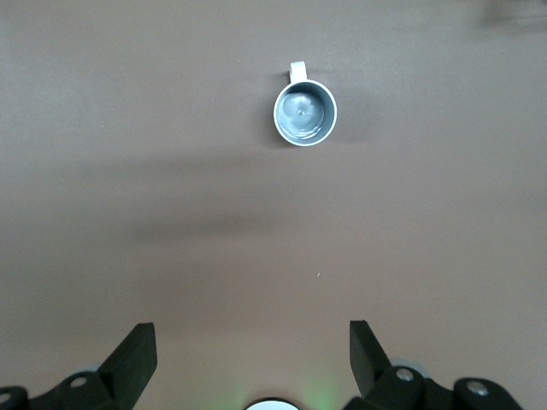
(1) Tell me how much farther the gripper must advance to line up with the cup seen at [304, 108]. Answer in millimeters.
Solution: approx. 371 mm
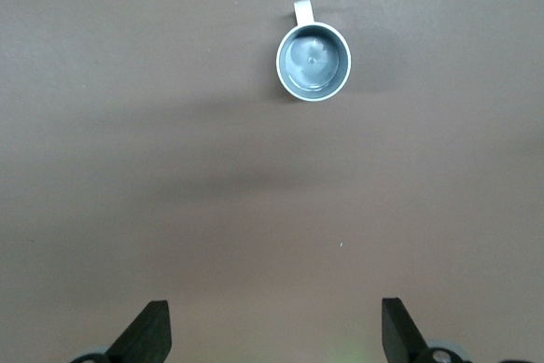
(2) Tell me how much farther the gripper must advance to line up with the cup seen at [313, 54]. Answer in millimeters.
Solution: approx. 335 mm
